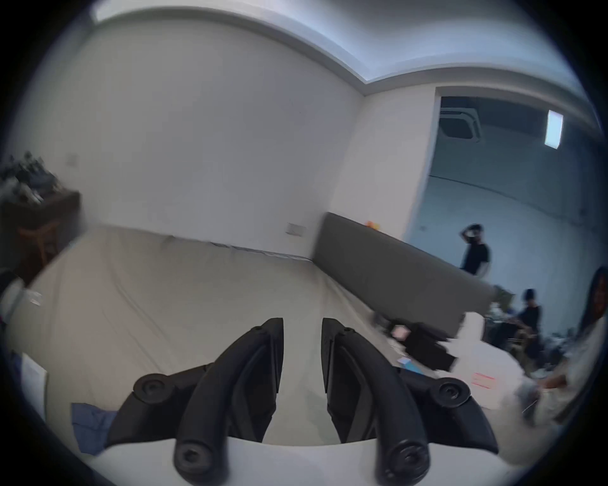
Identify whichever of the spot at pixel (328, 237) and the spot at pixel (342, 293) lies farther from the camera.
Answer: the spot at pixel (328, 237)
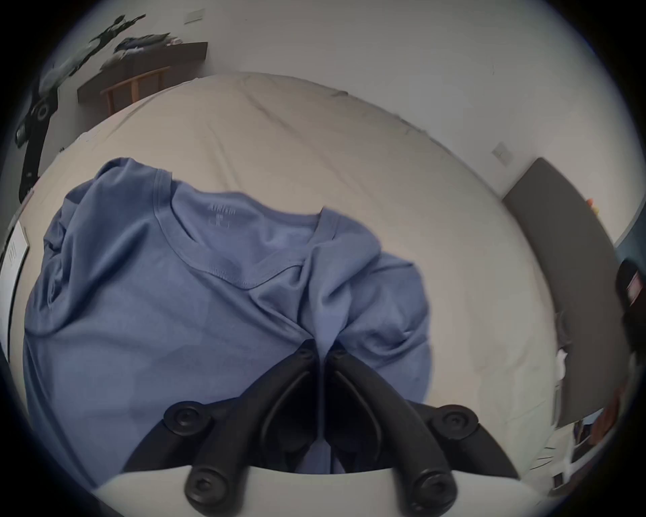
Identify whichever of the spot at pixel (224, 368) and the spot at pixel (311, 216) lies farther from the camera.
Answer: the spot at pixel (311, 216)
